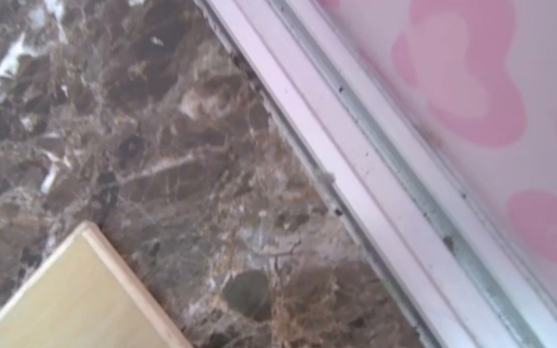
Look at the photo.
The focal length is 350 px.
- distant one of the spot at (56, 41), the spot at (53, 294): the spot at (56, 41)
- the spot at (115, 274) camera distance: 11.6 centimeters
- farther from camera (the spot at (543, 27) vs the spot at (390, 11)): the spot at (390, 11)
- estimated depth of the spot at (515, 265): 16.0 centimeters
